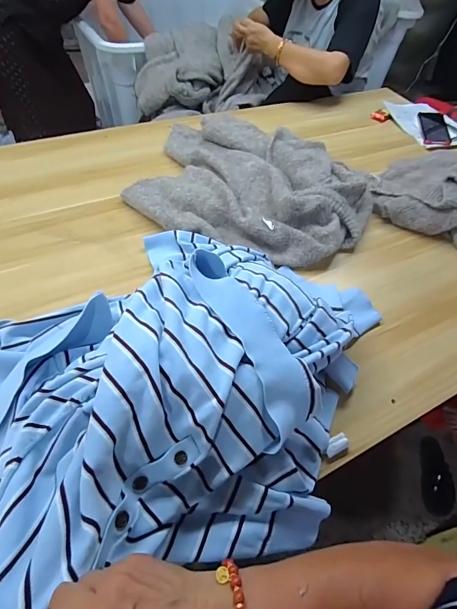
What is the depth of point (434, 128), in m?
1.091
